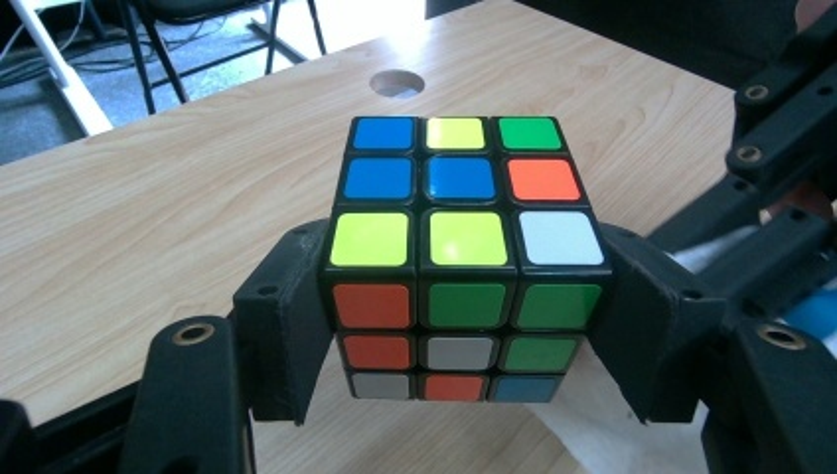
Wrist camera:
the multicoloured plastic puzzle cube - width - 2.0in
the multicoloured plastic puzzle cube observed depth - 2.9in
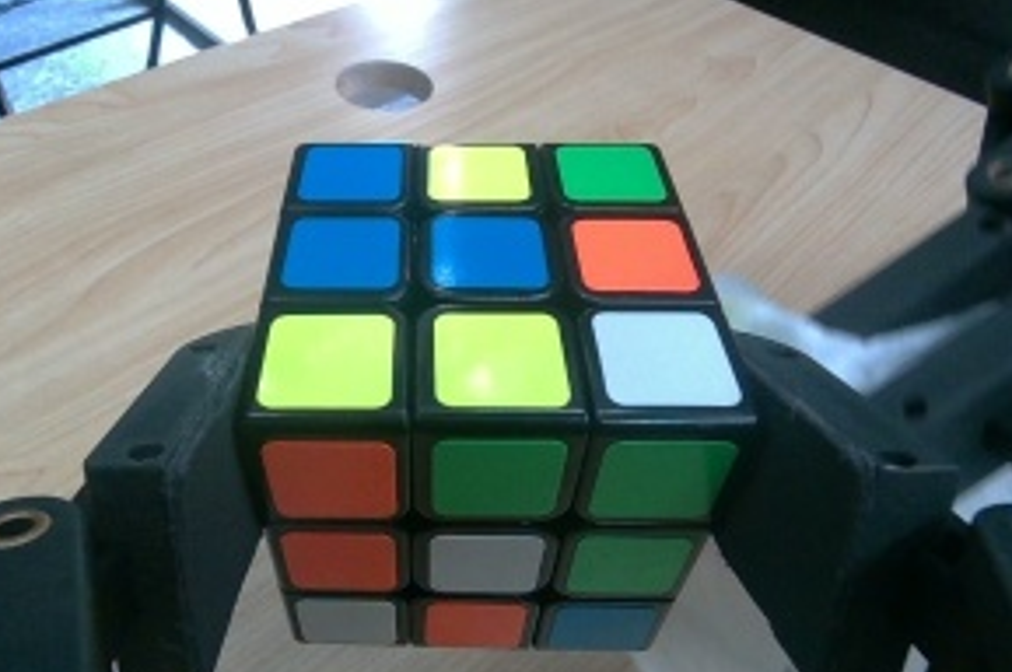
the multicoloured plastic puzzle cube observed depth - 2.9in
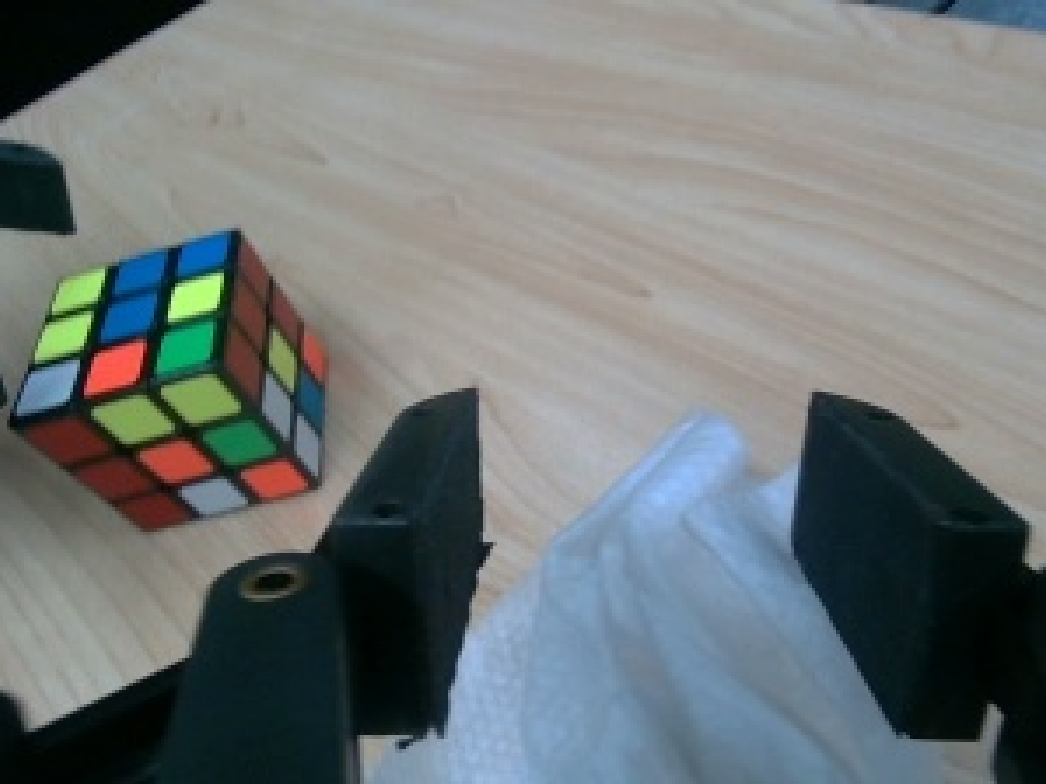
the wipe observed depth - 5.8in
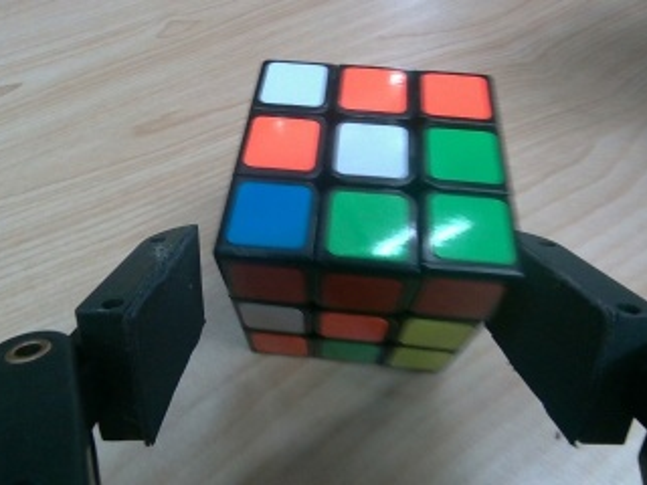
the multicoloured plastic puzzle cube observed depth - 3.1in
